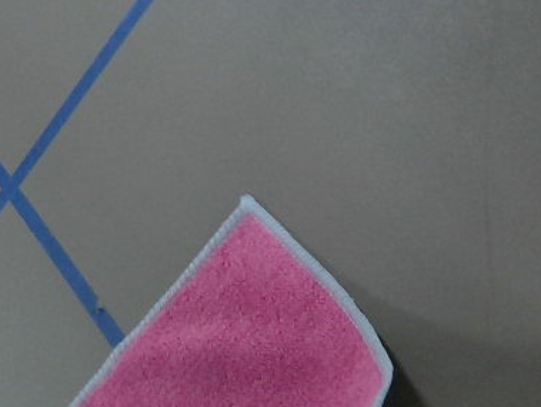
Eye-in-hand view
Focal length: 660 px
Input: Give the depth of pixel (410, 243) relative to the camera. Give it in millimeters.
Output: ~282 millimeters
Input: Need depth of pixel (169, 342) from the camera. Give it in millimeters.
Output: ~319 millimeters
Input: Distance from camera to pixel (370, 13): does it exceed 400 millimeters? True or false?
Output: False
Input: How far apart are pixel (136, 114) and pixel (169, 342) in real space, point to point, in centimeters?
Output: ~12.7 centimeters
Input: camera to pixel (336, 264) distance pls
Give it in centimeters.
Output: ~29.4 centimeters
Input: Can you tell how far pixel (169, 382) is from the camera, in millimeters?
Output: ~316 millimeters
